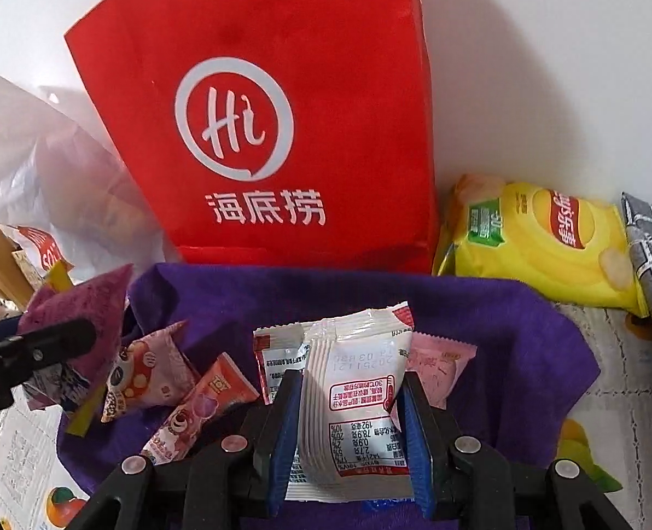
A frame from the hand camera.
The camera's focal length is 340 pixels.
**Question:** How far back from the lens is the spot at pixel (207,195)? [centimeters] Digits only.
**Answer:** 23.4

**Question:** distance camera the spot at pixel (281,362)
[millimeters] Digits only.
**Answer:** 117

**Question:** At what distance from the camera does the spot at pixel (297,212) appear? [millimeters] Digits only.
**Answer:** 219

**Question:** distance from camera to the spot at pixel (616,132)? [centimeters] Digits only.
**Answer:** 19.9

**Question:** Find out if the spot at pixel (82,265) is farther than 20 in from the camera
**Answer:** no

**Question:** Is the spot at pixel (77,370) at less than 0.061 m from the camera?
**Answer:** no

